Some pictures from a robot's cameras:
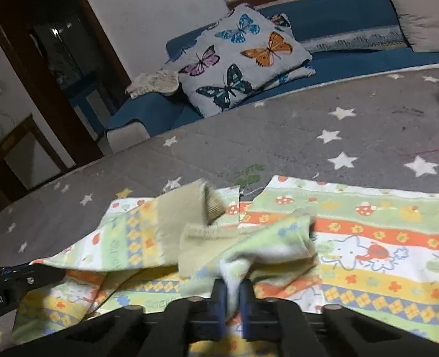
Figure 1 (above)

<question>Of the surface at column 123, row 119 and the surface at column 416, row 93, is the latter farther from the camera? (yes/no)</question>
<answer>No.</answer>
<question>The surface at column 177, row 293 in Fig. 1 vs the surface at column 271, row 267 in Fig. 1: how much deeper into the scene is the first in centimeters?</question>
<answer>3.2</answer>
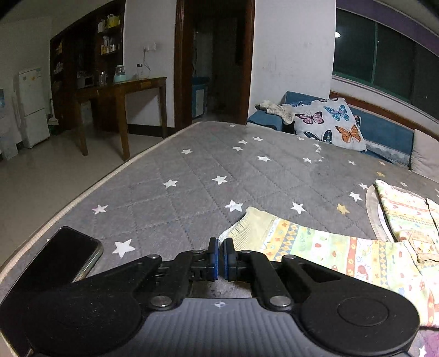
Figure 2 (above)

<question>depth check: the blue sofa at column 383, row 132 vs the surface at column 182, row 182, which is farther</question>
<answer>blue sofa at column 383, row 132</answer>
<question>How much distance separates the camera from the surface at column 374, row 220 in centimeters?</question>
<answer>24.5</answer>
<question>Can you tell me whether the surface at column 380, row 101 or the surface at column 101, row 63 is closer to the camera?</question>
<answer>surface at column 380, row 101</answer>
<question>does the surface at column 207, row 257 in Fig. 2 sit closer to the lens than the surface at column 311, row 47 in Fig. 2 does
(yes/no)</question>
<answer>Yes.</answer>
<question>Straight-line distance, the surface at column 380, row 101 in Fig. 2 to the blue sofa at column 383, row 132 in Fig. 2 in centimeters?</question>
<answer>69.1</answer>
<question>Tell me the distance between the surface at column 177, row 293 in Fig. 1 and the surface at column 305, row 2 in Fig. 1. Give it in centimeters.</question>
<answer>164.9</answer>
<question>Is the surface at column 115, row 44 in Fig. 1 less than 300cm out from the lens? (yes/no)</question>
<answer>Yes.</answer>
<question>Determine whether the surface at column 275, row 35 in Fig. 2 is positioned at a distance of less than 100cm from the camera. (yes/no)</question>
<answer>No.</answer>
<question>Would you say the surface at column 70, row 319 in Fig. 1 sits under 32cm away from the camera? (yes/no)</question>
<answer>Yes.</answer>
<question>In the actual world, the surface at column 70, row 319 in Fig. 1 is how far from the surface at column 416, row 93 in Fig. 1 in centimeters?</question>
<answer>43.2</answer>
